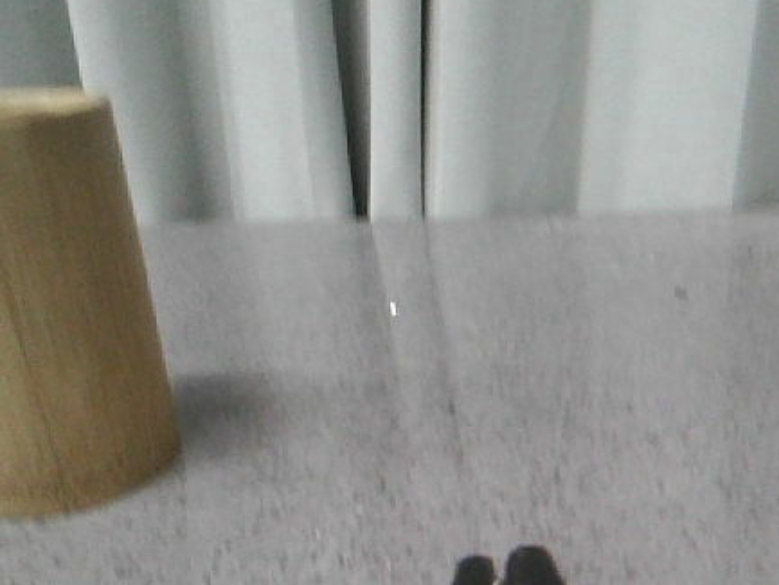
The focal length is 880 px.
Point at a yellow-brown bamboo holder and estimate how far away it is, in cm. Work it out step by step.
Position in the image: (49, 396)
Edge pixels: (31, 91), (58, 512)
Apparent span = sqrt((58 - 31)^2 + (512 - 91)^2) = 422 px
True span: about 15.1 cm
Distance from the camera = focal length * true span / apparent span = 880 * 15.1 / 422 = 31.5 cm
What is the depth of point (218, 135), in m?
0.676
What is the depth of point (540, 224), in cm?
65.1
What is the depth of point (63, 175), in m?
0.275
